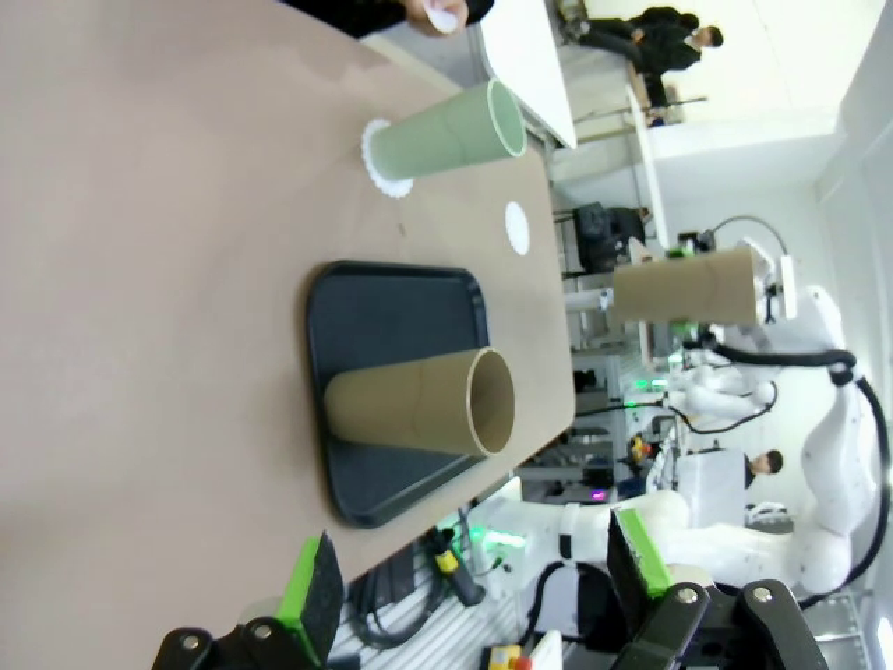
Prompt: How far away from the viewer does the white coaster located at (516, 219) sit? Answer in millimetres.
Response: Around 891 millimetres.

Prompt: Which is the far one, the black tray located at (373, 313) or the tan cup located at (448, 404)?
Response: That would be the black tray.

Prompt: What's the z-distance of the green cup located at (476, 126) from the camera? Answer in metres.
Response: Somewhere near 0.466 metres.

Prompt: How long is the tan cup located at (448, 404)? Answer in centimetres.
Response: I'd say 16.6 centimetres.

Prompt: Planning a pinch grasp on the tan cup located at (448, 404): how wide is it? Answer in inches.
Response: I'd put it at 2.8 inches.

